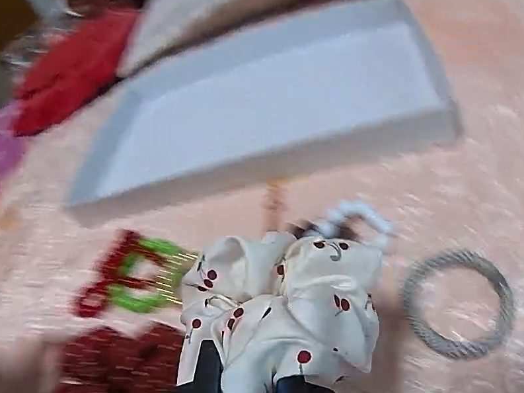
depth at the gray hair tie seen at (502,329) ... 16 cm
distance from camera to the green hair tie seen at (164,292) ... 27 cm
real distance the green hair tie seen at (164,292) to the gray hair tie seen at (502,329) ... 20 cm
